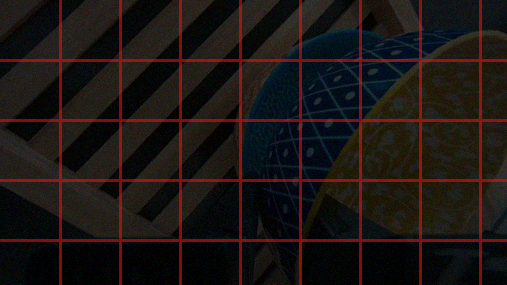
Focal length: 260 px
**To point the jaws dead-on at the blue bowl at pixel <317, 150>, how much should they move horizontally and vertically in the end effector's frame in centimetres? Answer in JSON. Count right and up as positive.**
{"right_cm": 0.8, "up_cm": 2.7}

